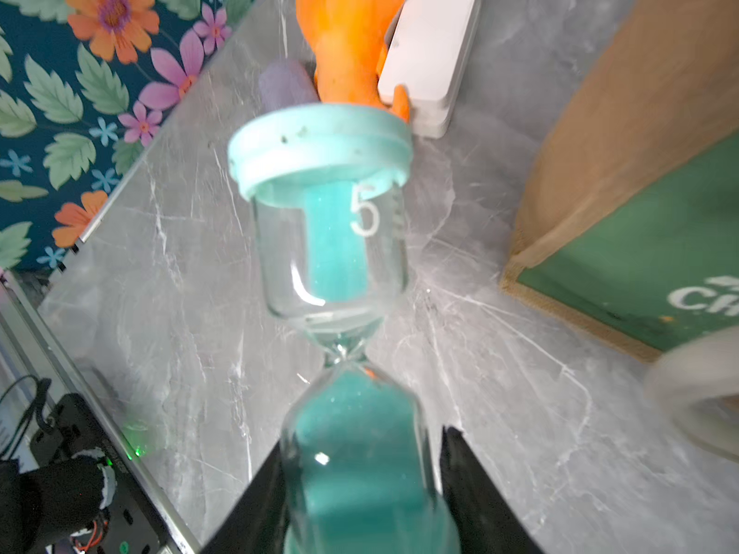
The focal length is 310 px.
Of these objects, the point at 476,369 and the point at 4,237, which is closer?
the point at 476,369

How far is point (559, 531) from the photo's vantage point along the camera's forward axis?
241mm

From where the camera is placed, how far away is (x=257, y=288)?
330 mm

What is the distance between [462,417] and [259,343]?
0.665 feet

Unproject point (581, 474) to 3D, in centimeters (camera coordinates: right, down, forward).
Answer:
(16.0, 13.9, 24.5)

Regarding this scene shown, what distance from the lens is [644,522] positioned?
9.16 inches

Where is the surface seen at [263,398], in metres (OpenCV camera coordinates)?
(-0.106, 0.112, 0.305)

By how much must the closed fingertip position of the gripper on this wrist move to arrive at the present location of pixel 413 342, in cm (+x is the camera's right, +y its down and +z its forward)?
(3.9, 0.6, 19.2)

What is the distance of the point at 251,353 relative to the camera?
12.46 inches

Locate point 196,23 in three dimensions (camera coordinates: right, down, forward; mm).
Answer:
(-256, -348, 439)

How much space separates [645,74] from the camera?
0.116 metres

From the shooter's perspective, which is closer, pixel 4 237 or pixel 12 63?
pixel 12 63

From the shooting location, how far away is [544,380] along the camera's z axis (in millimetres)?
261

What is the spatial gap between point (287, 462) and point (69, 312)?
47.5 cm

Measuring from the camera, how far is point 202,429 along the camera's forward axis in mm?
311

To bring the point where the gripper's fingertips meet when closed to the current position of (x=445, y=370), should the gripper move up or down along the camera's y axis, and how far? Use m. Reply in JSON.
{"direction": "down", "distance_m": 0.026}

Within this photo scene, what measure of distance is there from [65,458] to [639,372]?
0.549 m

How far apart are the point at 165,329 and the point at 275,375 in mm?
149

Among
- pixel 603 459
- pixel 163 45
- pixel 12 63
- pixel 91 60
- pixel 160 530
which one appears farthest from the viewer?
pixel 163 45

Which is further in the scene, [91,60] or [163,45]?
[163,45]

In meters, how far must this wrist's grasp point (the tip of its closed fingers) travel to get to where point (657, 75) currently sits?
0.150

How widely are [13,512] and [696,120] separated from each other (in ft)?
1.526

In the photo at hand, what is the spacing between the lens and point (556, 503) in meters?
0.244

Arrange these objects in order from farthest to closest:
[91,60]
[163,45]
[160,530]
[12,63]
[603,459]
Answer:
[163,45] → [91,60] → [12,63] → [160,530] → [603,459]

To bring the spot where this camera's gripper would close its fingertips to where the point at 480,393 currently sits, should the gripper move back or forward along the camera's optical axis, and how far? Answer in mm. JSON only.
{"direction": "forward", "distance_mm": 173}

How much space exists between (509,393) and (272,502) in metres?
0.244

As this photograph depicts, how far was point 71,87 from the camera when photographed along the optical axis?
0.375 m
